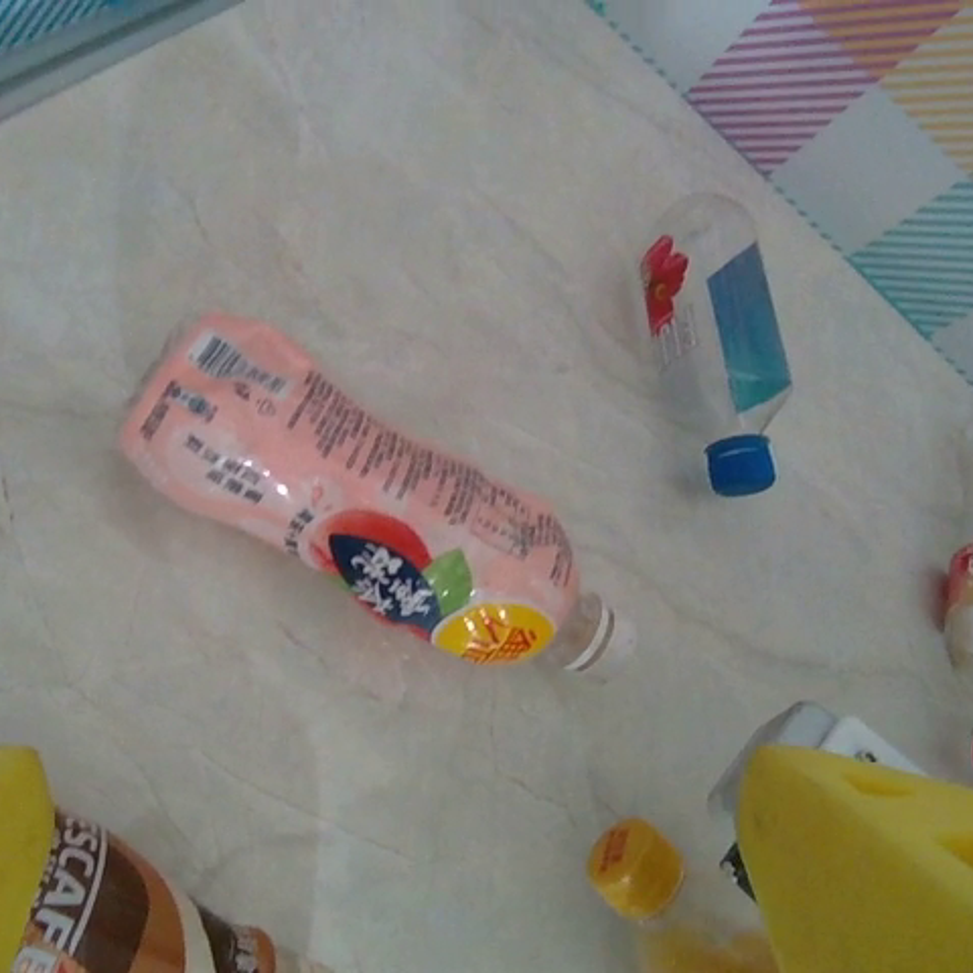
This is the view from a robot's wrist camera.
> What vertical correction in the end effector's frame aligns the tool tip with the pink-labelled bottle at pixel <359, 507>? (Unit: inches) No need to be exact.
Down: 2 inches.
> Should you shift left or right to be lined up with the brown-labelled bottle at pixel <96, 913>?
Left.
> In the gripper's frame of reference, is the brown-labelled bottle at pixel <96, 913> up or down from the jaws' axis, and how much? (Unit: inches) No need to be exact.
Down: 4 inches.
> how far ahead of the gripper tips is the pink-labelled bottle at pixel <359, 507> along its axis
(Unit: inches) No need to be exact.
7 inches.
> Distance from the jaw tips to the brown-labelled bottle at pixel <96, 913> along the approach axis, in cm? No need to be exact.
7 centimeters.
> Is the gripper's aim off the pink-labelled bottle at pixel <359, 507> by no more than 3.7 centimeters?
No.
